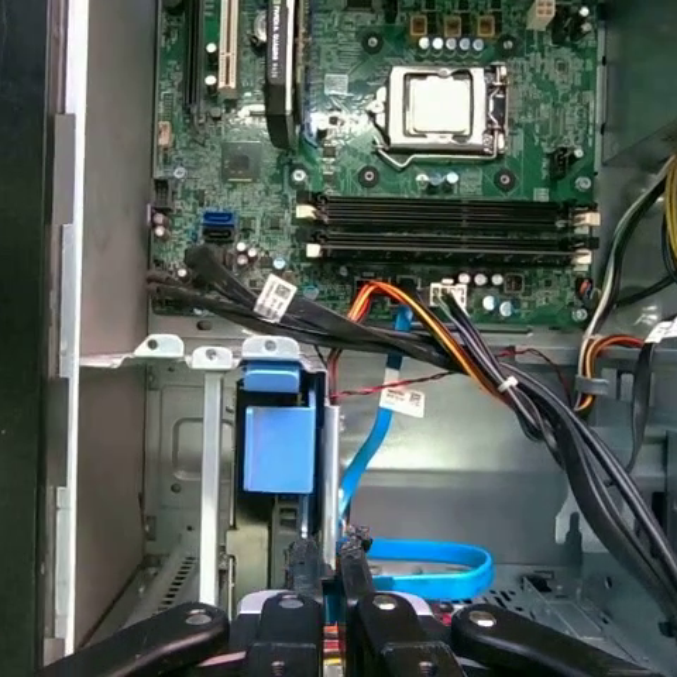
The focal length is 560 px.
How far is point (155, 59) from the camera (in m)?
0.32
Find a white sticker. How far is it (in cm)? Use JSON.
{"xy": [275, 296], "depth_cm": 23.9}
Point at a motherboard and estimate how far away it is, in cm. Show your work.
Pixel: (347, 141)
Endpoints: (155, 164), (595, 164)
Size in pixels = 595 - 155 = 440 px
Actual size ≈ 24.3 cm
Depth = focal length · actual size / size in pixels = 560 · 24.3 / 440 = 30.9 cm
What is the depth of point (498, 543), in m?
0.33
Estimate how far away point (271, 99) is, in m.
0.24
